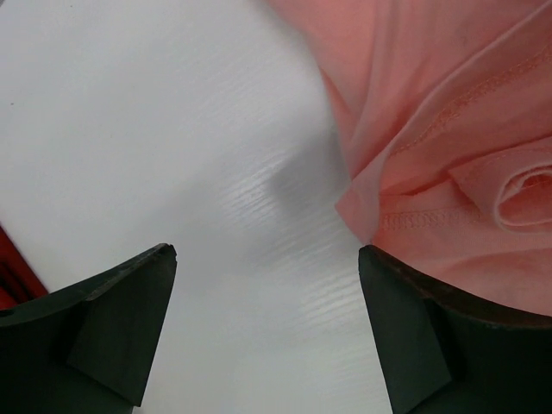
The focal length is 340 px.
Of pixel x=231, y=46 and pixel x=138, y=211, the one with the larger depth is pixel x=138, y=211.
Looking at pixel x=40, y=212 and pixel x=537, y=179, the camera sits closer to pixel x=537, y=179.
The depth of pixel x=191, y=179 is 212 millimetres.
